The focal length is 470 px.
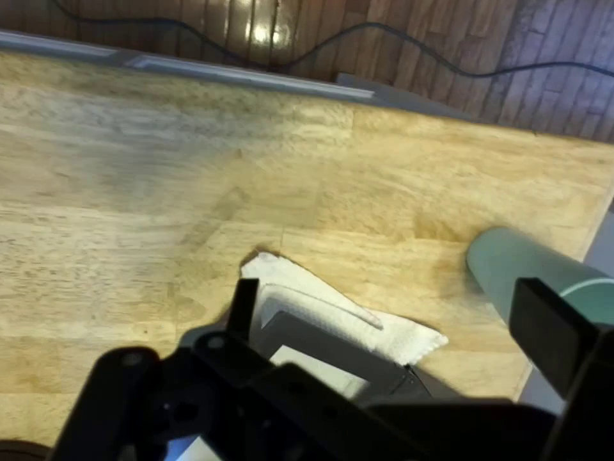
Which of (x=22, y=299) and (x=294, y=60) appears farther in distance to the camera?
(x=294, y=60)

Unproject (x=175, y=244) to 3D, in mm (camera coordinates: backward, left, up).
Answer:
(-400, 113, -12)

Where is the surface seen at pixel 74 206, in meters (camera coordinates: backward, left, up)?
(-0.372, 0.186, 0.019)

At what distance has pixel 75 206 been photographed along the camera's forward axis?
0.372 meters

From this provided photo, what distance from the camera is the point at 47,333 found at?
0.414 m

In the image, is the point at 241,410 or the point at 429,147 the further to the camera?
the point at 429,147

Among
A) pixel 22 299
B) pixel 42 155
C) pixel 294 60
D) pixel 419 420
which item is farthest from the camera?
pixel 294 60

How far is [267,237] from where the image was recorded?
0.412 meters

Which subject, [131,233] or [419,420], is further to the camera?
[131,233]

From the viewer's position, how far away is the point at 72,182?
0.364 metres

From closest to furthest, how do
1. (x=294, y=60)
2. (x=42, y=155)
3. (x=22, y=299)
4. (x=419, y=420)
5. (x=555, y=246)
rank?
(x=419, y=420) < (x=42, y=155) < (x=22, y=299) < (x=555, y=246) < (x=294, y=60)

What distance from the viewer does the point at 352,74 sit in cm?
123.9

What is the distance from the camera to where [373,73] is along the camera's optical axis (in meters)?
1.247

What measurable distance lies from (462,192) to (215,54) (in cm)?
90.8

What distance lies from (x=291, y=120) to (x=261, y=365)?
11.51 inches

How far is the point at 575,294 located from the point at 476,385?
211 millimetres

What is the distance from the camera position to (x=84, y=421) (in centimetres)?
8.7

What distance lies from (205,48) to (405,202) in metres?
0.902

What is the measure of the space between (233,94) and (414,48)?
1015mm

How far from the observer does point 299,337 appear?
0.393 metres

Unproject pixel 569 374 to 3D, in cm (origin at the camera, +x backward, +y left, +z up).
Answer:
(-12.8, -7.1, -3.9)

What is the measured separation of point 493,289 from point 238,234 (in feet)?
0.738

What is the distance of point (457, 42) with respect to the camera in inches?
49.34
